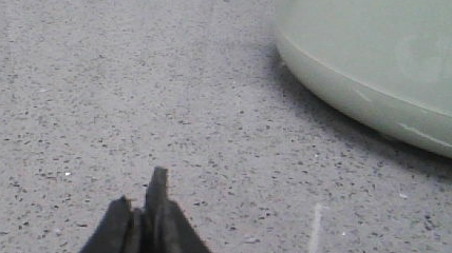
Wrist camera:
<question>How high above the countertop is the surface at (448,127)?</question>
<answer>Its height is 3.1 cm.</answer>
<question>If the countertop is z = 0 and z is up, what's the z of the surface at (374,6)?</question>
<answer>Its height is 7.5 cm.</answer>
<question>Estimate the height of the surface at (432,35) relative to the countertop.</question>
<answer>It's 7.0 cm up.</answer>
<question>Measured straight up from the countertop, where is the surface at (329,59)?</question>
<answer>Its height is 4.2 cm.</answer>
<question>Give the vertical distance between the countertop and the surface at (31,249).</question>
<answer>It's 0.0 cm up.</answer>
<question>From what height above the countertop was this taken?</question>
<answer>The camera is at 14.4 cm.</answer>
